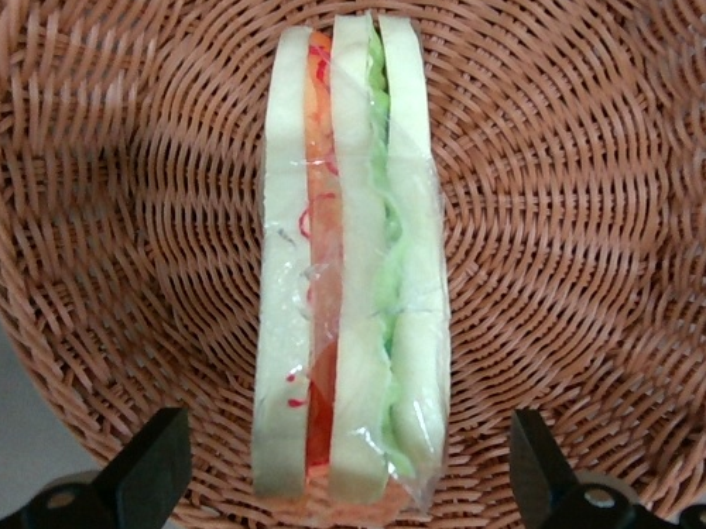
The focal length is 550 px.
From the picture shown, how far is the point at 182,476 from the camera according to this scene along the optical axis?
5.92 inches

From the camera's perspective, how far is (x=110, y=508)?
0.383 feet

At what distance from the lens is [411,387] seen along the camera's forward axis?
5.31 inches

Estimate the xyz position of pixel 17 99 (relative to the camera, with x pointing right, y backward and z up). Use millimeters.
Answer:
(-116, -196, 57)

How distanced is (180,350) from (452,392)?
0.394 feet

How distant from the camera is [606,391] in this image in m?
0.211

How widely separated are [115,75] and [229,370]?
0.425ft

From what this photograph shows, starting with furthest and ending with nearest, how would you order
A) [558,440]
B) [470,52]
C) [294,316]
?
[558,440]
[470,52]
[294,316]

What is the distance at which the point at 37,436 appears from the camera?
0.288 metres

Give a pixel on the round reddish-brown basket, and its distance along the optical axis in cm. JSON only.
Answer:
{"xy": [617, 179], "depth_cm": 19.9}

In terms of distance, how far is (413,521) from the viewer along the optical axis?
22.7cm

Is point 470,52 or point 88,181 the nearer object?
point 470,52

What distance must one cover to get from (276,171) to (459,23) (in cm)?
9.9

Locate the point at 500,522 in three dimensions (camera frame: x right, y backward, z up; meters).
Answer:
(0.058, -0.214, -0.101)

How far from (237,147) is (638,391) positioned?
18.2cm

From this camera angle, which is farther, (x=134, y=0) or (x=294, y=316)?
(x=134, y=0)

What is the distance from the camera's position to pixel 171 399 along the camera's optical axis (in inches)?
9.36

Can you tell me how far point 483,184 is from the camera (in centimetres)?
20.9

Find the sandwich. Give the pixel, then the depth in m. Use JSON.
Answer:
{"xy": [350, 264], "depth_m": 0.140}
